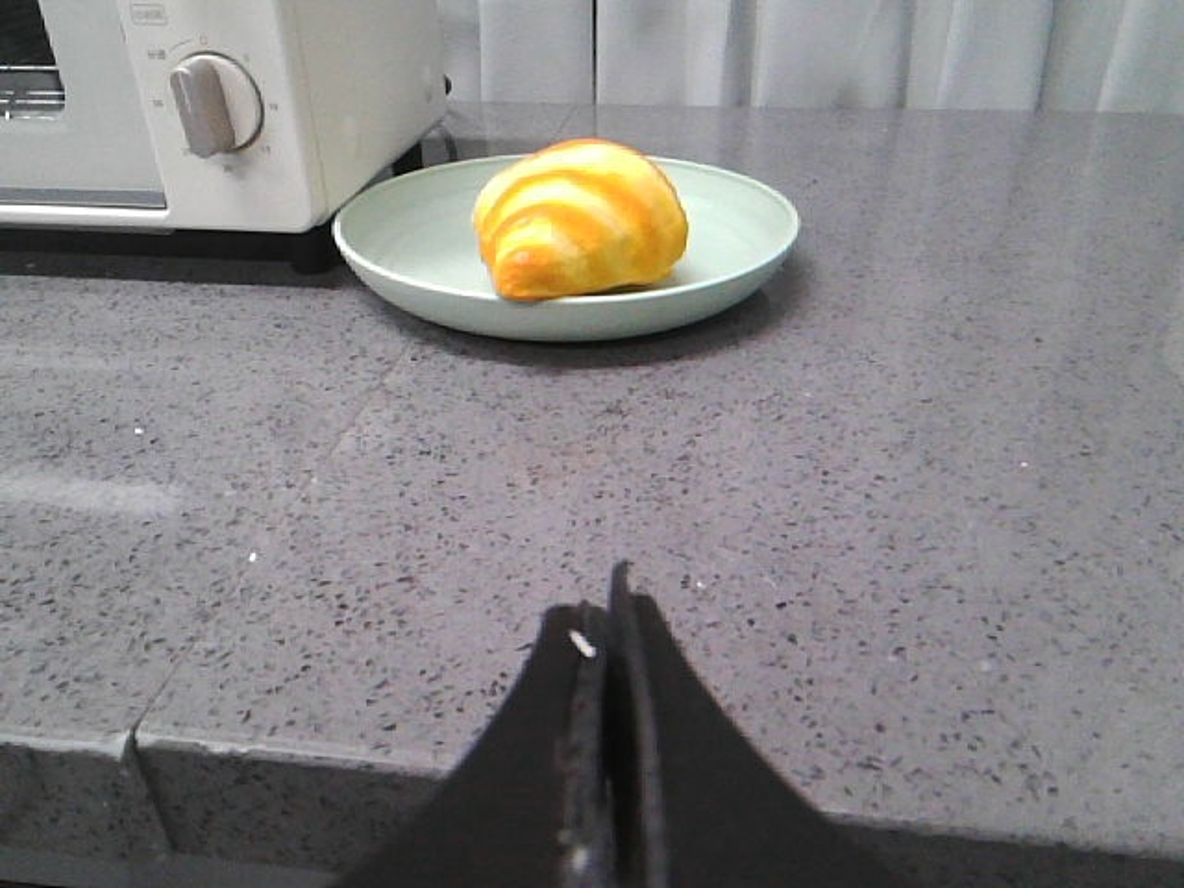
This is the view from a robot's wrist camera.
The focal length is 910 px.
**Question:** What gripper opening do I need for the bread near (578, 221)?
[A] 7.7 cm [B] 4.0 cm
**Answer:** A

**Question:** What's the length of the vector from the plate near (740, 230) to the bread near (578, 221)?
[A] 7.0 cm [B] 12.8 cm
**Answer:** B

